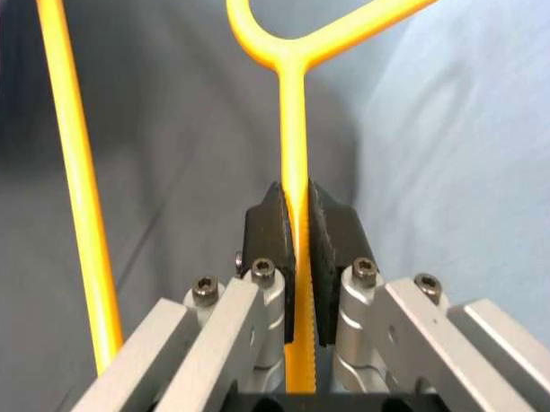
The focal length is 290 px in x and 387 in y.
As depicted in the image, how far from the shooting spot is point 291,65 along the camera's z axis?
0.451ft

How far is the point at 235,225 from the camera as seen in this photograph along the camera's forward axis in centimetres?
26.8

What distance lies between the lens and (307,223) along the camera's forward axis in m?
0.126

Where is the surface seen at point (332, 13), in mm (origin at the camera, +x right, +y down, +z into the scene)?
(65, -165, 331)

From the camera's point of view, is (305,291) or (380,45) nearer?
(305,291)

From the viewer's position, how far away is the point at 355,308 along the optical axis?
87 millimetres

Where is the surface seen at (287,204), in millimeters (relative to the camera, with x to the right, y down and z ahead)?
(5, -1, 125)

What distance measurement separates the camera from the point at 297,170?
0.426ft

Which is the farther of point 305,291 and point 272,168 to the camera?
point 272,168

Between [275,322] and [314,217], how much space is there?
0.130 feet

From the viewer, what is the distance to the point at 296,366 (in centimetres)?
12.0

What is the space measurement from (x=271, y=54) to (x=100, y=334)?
11.9cm

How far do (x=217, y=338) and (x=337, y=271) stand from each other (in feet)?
0.143

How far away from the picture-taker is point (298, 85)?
13.7 centimetres

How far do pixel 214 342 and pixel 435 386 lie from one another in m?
0.048

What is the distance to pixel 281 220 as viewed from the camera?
0.111 metres

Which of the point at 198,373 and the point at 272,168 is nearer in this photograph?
the point at 198,373

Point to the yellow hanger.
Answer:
[293, 133]
